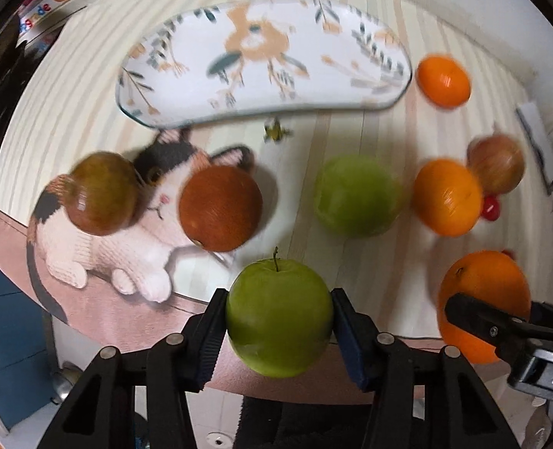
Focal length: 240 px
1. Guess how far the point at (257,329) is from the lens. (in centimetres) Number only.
8.8
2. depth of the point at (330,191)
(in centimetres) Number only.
13.4
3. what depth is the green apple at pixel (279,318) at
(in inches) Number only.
3.4
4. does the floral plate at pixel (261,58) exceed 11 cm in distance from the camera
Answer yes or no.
yes
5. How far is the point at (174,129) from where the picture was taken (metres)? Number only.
0.168
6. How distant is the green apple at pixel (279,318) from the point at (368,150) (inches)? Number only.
5.7
